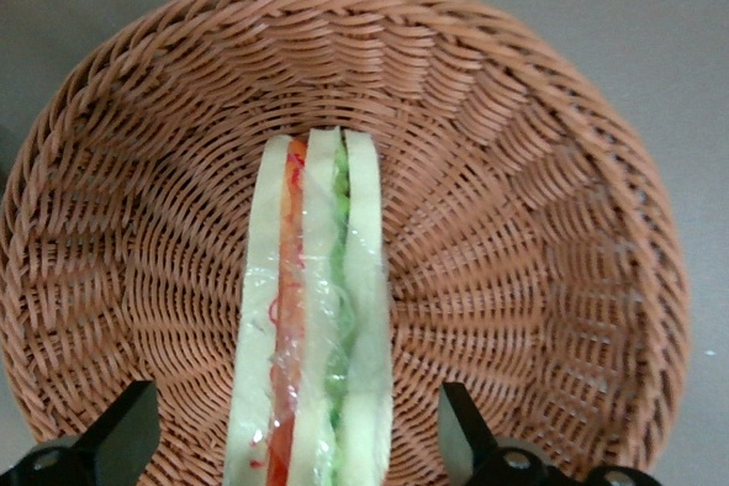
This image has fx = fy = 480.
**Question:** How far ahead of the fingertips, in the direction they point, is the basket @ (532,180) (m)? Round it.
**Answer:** about 0.05 m

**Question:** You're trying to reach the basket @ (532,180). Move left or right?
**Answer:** right

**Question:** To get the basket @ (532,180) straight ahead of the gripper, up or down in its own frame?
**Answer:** up

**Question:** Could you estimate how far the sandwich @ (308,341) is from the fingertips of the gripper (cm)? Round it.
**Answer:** about 2 cm

